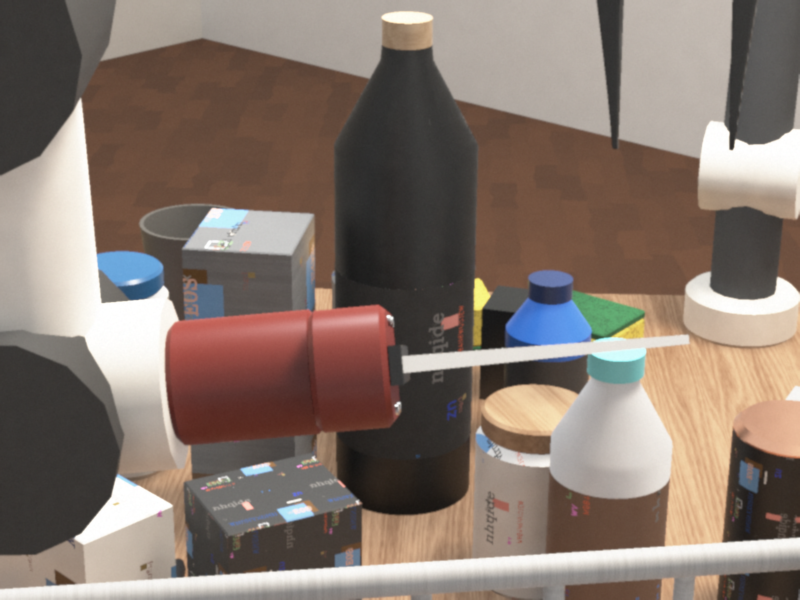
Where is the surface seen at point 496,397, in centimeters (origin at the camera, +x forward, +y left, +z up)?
(97.9, -5.6, -5.7)

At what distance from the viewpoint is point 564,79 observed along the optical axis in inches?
166.11

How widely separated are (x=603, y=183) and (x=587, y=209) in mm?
189

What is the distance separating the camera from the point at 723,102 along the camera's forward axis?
3.926 m

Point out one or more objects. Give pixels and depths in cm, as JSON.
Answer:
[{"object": "bottle", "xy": [410, 267], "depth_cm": 101.2}]

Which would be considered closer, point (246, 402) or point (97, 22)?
point (97, 22)

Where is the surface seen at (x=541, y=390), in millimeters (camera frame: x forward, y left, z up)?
(988, -83, -53)

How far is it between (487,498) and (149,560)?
194 millimetres

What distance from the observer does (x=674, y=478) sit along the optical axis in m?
1.125

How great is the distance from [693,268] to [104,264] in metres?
2.380

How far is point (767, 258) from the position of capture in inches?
51.77

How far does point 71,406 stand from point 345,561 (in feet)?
0.807

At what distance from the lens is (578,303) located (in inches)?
51.71

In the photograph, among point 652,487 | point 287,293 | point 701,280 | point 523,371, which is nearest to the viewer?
point 652,487

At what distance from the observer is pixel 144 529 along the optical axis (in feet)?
3.035

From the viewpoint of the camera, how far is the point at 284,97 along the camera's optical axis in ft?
14.715

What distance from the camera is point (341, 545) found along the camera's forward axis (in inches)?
35.52

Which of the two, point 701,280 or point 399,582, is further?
point 701,280
